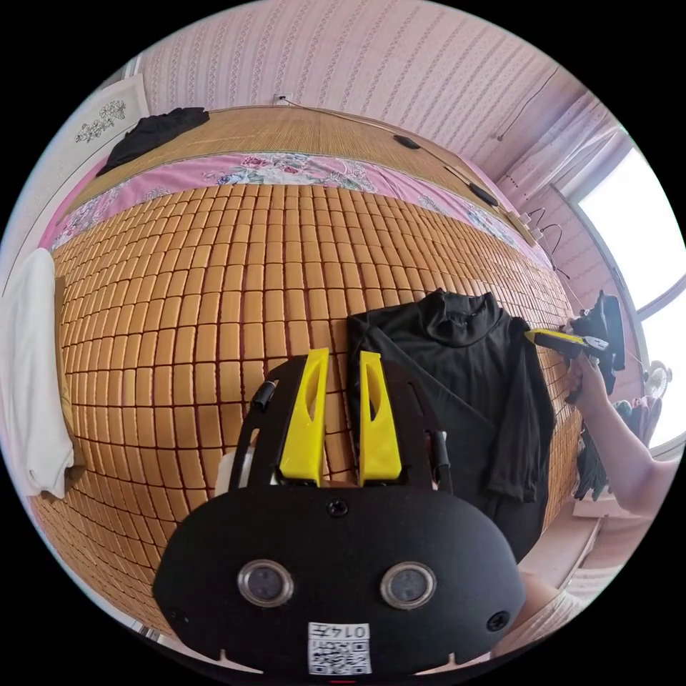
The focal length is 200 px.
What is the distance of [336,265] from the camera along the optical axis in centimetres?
27.6

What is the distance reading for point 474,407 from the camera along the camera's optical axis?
0.271 metres

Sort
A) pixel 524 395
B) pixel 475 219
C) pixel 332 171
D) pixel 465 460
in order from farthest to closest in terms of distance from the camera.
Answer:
1. pixel 475 219
2. pixel 332 171
3. pixel 524 395
4. pixel 465 460

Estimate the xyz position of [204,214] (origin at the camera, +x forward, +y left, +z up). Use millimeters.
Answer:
(245, 243, 231)

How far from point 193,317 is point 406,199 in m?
0.518

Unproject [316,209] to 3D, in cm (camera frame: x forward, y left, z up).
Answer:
(30.8, 5.5, 25.2)

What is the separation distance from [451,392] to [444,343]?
7.4cm

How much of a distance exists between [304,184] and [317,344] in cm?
35.4

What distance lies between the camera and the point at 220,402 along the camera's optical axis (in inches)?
7.19

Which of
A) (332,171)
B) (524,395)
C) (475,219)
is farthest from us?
(475,219)

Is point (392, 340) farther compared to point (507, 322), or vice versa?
point (507, 322)

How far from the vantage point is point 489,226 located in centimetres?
53.8

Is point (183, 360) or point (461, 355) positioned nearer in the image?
point (183, 360)

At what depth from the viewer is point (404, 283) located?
300mm

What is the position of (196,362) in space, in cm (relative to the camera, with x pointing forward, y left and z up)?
(18.6, 16.6, -1.4)

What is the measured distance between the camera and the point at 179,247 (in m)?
0.216

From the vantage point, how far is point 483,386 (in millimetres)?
287

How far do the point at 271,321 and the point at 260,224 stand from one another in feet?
0.590

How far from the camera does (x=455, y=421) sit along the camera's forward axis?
0.835 feet

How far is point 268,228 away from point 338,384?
0.260 m

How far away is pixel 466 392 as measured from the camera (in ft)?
0.899

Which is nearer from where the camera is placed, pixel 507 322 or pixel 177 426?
pixel 177 426

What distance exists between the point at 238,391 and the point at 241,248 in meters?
0.200
